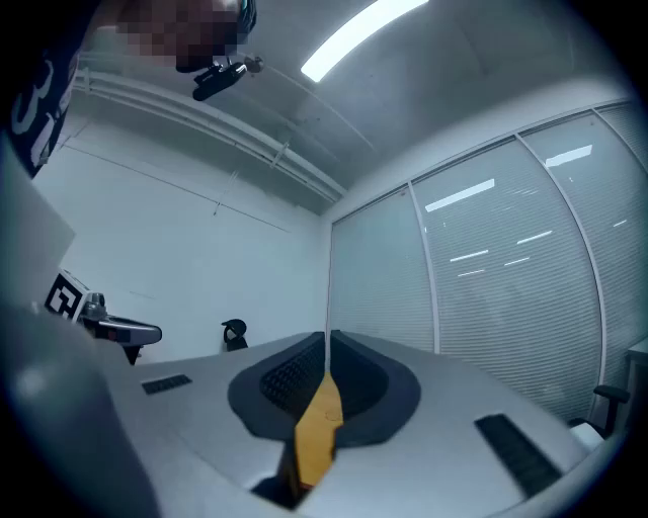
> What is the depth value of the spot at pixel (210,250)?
4.2 ft.
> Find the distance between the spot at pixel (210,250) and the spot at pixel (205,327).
2.3 ft.
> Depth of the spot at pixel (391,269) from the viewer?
4.0 ft.
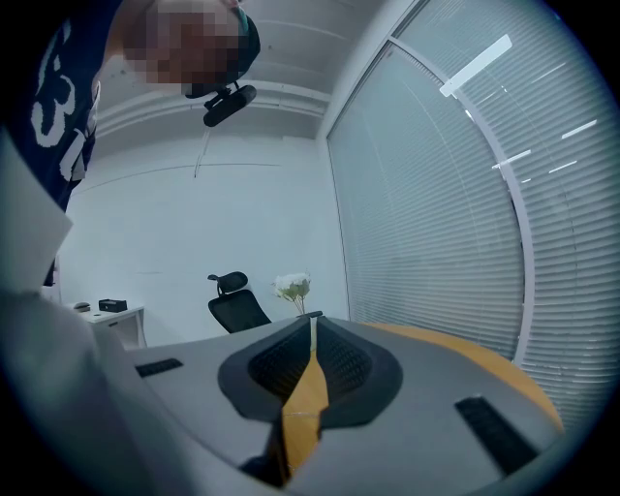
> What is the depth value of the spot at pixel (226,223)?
4.0 ft.
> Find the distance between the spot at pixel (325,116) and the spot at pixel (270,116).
2.6 ft.
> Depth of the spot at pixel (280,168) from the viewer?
4.8 ft.
